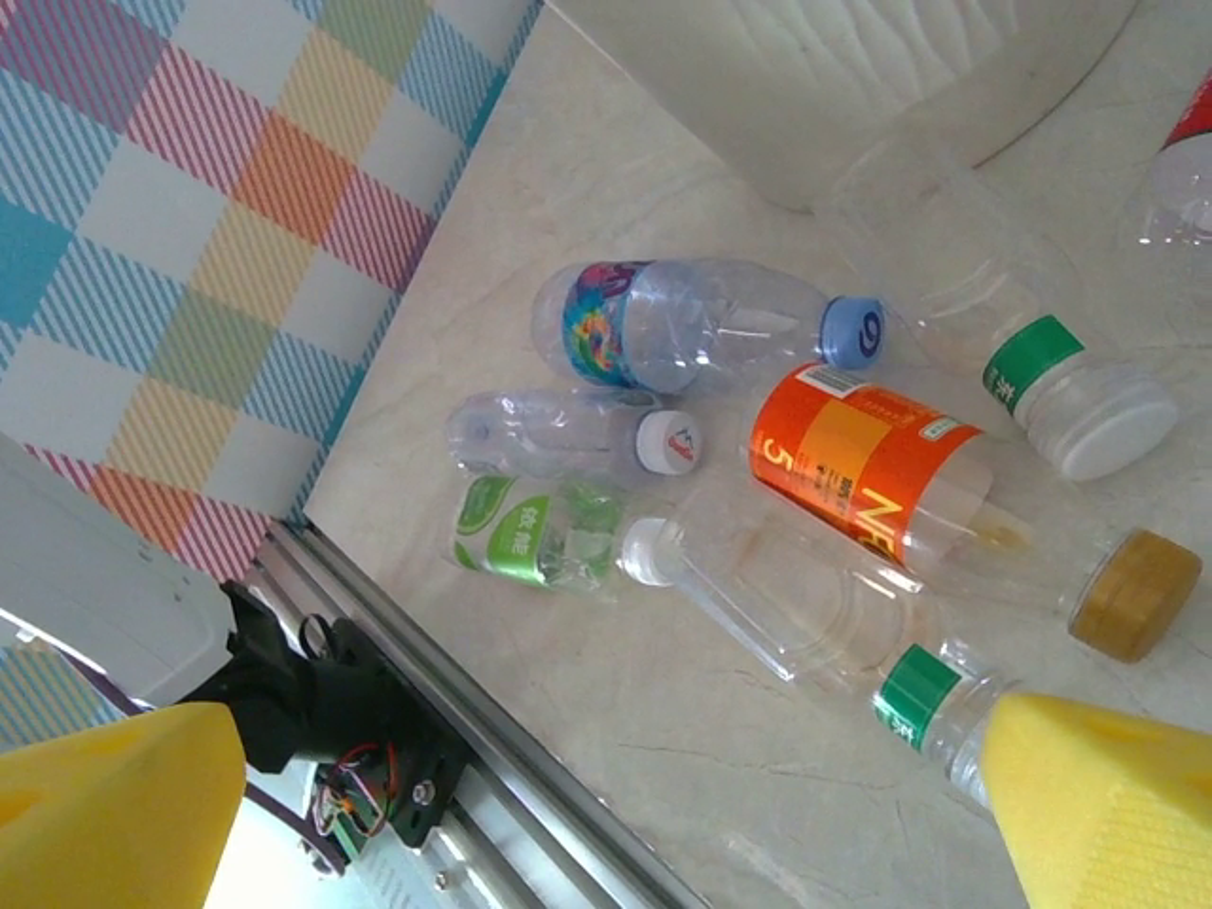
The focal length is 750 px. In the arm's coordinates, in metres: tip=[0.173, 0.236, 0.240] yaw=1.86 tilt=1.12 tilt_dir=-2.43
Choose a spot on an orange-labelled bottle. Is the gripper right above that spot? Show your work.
Orange-labelled bottle: pixel (862, 455)
Where the gripper would land: (1053, 811)
Error right in the picture ≈ -0.019 m
Error up in the picture ≈ 0.116 m
Picture right, in the arm's axes = (cos(yaw), sin(yaw)) = (cos(1.86), sin(1.86)) = (-0.285, 0.958)
Picture up, in the arm's axes = (-sin(yaw), cos(yaw)) = (-0.958, -0.285)
Move = error right × picture right + error up × picture up = -0.019 × (-0.285, 0.958) + 0.116 × (-0.958, -0.285) = (-0.106, -0.051) m
New position = tip + move = (0.173, 0.236) + (-0.106, -0.051) = (0.067, 0.185) m
Distance to move = √((-0.106)² + (-0.051)²) = 0.118 m
Lined up (within 0.02 m)? 0.118 ≥ 0.02, so no
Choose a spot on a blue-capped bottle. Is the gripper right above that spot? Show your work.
Blue-capped bottle: pixel (682, 322)
Where the gripper would land: (1053, 811)
Error right in the picture ≈ -0.095 m
Error up in the picture ≈ 0.223 m
Picture right, in the arm's axes = (cos(yaw), sin(yaw)) = (cos(1.86), sin(1.86)) = (-0.285, 0.958)
Picture up, in the arm's axes = (-sin(yaw), cos(yaw)) = (-0.958, -0.285)
Move = error right × picture right + error up × picture up = -0.095 × (-0.285, 0.958) + 0.223 × (-0.958, -0.285) = (-0.187, -0.155) m
New position = tip + move = (0.173, 0.236) + (-0.187, -0.155) = (-0.014, 0.081) m
Distance to move = √((-0.187)² + (-0.155)²) = 0.243 m
Lined up (within 0.02 m)? 0.243 ≥ 0.02, so no
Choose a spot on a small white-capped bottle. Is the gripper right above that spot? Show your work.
Small white-capped bottle: pixel (559, 436)
Where the gripper would land: (1053, 811)
Error right in the picture ≈ -0.186 m
Error up in the picture ≈ 0.196 m
Picture right, in the arm's axes = (cos(yaw), sin(yaw)) = (cos(1.86), sin(1.86)) = (-0.285, 0.958)
Picture up, in the arm's axes = (-sin(yaw), cos(yaw)) = (-0.958, -0.285)
Move = error right × picture right + error up × picture up = -0.186 × (-0.285, 0.958) + 0.196 × (-0.958, -0.285) = (-0.135, -0.234) m
New position = tip + move = (0.173, 0.236) + (-0.135, -0.234) = (0.038, 0.002) m
Distance to move = √((-0.135)² + (-0.234)²) = 0.270 m
Lined up (within 0.02 m)? 0.270 ≥ 0.02, so no
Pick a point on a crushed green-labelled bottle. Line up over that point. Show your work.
Crushed green-labelled bottle: pixel (521, 531)
Where the gripper would land: (1053, 811)
Error right in the picture ≈ -0.203 m
Error up in the picture ≈ 0.141 m
Picture right, in the arm's axes = (cos(yaw), sin(yaw)) = (cos(1.86), sin(1.86)) = (-0.285, 0.958)
Picture up, in the arm's axes = (-sin(yaw), cos(yaw)) = (-0.958, -0.285)
Move = error right × picture right + error up × picture up = -0.203 × (-0.285, 0.958) + 0.141 × (-0.958, -0.285) = (-0.077, -0.235) m
New position = tip + move = (0.173, 0.236) + (-0.077, -0.235) = (0.096, 0.001) m
Distance to move = √((-0.077)² + (-0.235)²) = 0.247 m
Already lined up (within 0.02 m)? 0.247 ≥ 0.02, so no
